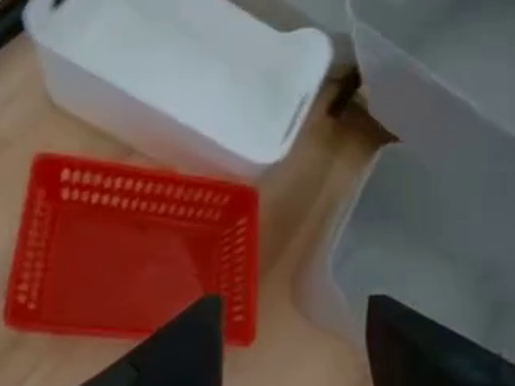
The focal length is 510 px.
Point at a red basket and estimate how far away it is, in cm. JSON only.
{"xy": [136, 244], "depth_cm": 38.4}
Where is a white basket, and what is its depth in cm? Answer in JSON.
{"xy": [168, 68], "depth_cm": 43.2}
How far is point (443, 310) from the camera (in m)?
0.456
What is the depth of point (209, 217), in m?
0.392
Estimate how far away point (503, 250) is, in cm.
43.9
